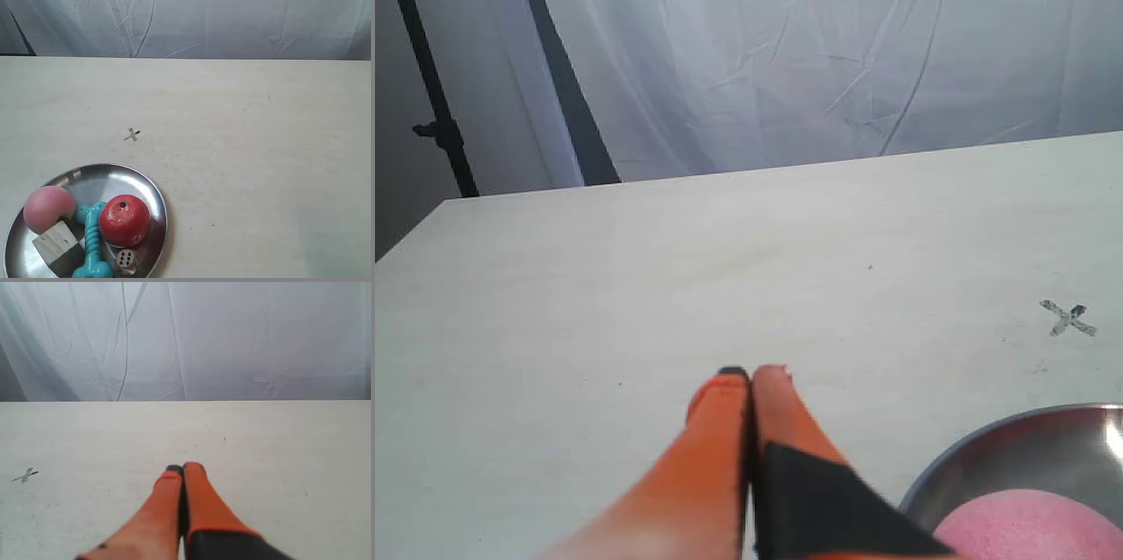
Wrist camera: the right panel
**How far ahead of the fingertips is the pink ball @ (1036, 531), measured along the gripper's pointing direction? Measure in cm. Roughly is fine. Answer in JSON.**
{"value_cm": 8}

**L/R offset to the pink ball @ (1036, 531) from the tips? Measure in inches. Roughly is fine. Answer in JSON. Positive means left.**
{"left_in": -4}

